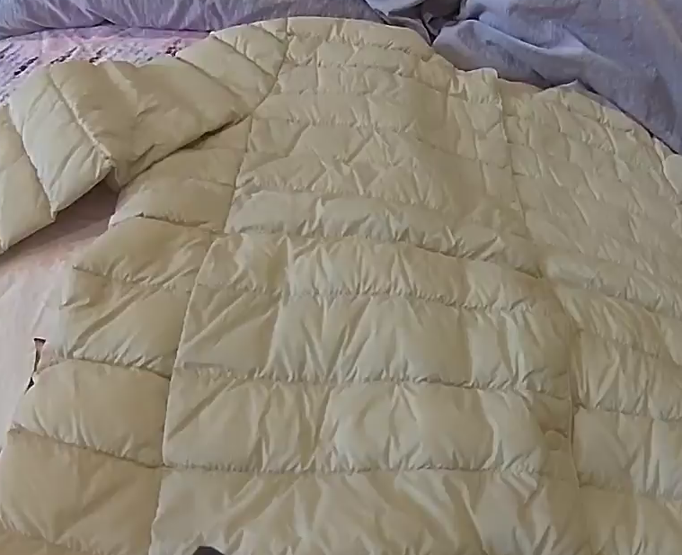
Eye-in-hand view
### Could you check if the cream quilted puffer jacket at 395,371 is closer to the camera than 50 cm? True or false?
true

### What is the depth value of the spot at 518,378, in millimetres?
266 mm

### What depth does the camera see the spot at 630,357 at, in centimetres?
29.9 cm

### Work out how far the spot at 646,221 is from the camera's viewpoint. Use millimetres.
428 mm

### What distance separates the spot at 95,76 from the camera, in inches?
15.6 in

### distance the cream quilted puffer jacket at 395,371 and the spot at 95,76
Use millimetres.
338 mm

